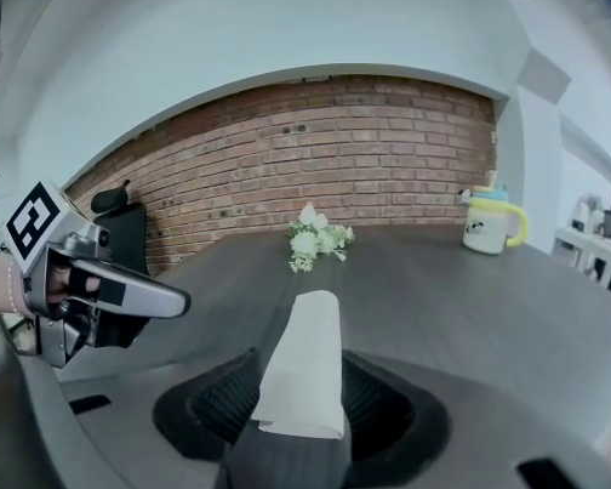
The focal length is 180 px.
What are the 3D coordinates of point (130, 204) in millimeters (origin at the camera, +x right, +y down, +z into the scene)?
(-1053, -273, 843)

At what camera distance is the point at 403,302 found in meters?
0.245

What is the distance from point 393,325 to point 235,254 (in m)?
0.460

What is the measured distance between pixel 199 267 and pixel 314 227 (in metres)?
0.324

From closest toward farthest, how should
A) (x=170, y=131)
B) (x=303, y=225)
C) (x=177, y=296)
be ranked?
(x=177, y=296) → (x=303, y=225) → (x=170, y=131)

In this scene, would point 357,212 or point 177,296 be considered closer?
point 177,296

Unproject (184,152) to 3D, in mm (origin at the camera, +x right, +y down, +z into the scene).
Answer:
(-638, -513, 834)

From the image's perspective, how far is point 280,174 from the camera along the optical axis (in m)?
0.843

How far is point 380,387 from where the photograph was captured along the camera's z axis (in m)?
0.062

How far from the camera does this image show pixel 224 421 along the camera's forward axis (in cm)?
5.3

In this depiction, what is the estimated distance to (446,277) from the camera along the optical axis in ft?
0.972

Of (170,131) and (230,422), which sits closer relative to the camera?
(230,422)

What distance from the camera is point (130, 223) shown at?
807 millimetres

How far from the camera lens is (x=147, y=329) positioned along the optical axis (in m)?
0.212

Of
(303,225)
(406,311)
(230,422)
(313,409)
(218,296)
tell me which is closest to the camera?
(230,422)

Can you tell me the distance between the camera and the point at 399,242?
1.654 ft

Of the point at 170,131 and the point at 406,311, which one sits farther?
the point at 170,131

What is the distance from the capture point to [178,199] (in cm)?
91.5

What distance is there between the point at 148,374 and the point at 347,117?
101.1cm

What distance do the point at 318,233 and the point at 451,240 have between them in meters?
0.420

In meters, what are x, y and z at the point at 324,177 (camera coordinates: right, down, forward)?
(0.088, -0.309, 0.832)

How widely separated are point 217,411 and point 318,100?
0.995 meters

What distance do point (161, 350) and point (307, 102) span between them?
98.1 centimetres
